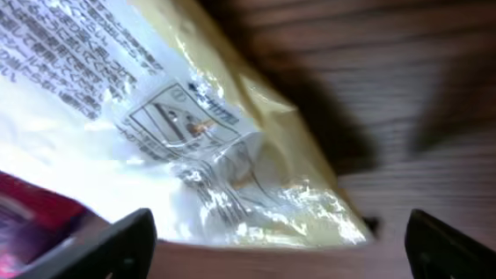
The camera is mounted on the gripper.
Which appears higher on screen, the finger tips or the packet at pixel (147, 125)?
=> The packet at pixel (147, 125).
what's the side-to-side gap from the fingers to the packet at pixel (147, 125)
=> Left 4.7 cm.
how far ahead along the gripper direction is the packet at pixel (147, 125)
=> 2.0 cm.
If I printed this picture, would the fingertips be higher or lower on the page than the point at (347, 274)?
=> Higher.
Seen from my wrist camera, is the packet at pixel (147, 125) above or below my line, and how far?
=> Up 2.7 cm.
